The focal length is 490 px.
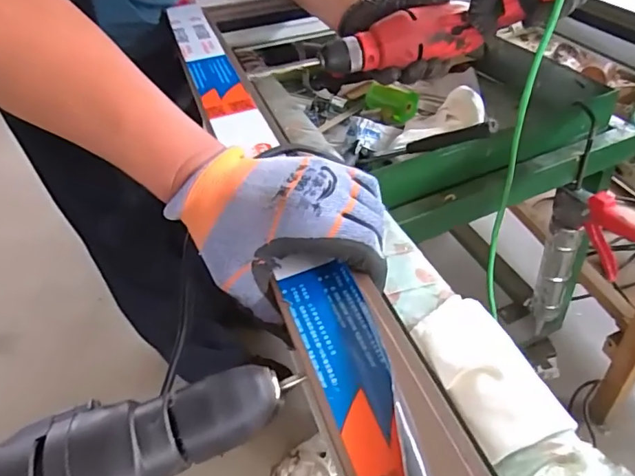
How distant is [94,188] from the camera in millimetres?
791

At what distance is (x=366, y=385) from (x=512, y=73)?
86.0 cm

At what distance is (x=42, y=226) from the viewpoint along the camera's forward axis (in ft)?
7.869

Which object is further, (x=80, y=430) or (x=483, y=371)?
(x=483, y=371)

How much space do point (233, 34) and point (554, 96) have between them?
0.546 m

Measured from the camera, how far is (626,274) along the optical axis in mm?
1080

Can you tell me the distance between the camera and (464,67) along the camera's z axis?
3.207 ft

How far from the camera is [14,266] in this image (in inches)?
92.99

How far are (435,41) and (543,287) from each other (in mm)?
505

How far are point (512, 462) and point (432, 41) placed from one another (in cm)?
45.9

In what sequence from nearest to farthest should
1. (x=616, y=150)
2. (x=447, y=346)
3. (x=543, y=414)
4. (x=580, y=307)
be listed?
1. (x=543, y=414)
2. (x=447, y=346)
3. (x=616, y=150)
4. (x=580, y=307)

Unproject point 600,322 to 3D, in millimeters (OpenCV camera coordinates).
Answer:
(777, 233, 1253)

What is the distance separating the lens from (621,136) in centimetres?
69.4

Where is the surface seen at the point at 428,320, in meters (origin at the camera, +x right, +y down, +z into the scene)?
(0.079, 0.058, 0.337)

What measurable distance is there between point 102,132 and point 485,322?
289mm

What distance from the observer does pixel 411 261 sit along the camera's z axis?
388 millimetres

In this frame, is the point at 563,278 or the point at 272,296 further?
the point at 563,278

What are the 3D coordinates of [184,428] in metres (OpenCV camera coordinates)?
(-0.062, 0.091, 0.247)

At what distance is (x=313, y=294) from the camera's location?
0.291 meters

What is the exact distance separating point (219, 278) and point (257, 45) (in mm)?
584

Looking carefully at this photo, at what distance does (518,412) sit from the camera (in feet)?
0.901

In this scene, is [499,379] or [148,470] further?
[499,379]

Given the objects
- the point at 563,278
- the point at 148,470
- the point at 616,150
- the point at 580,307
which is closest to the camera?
the point at 148,470
